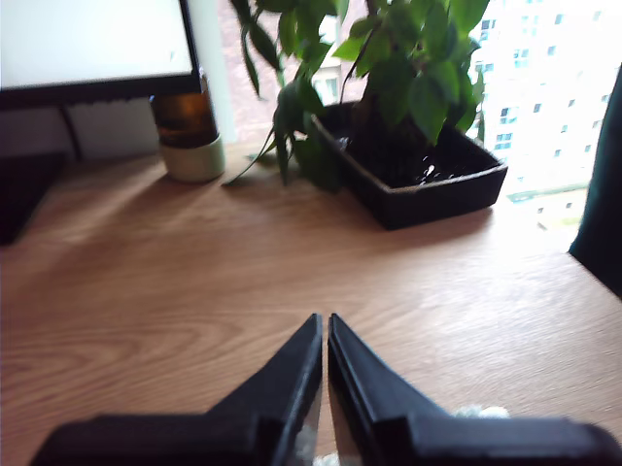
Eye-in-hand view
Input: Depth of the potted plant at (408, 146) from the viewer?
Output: 40.0 cm or so.
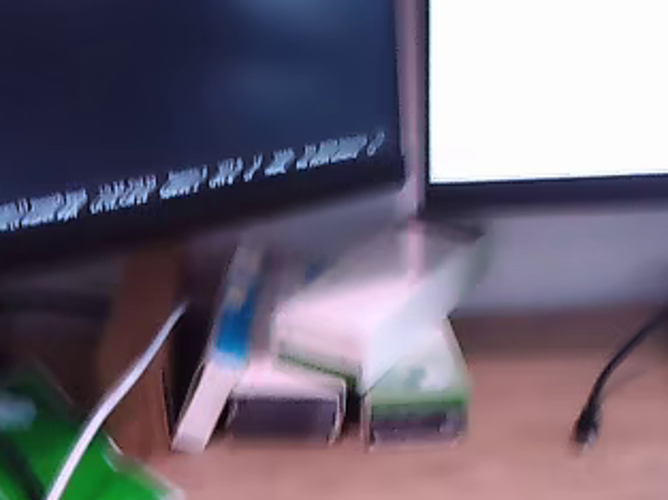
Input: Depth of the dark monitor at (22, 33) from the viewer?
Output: 33.7 cm or so.
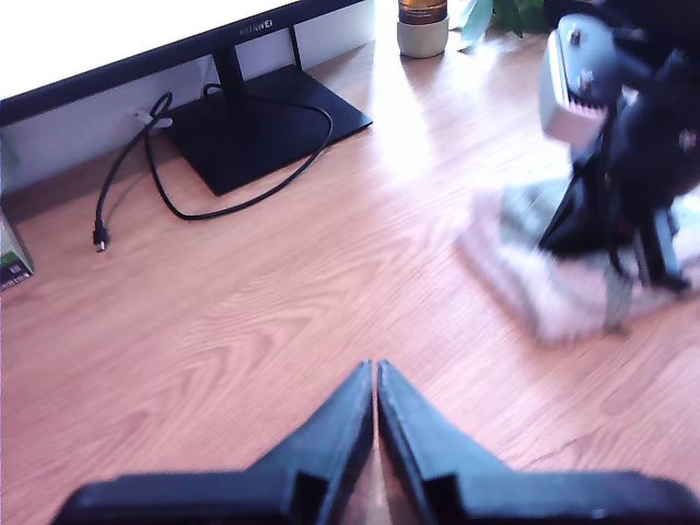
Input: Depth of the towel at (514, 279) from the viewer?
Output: 35.9 cm or so.
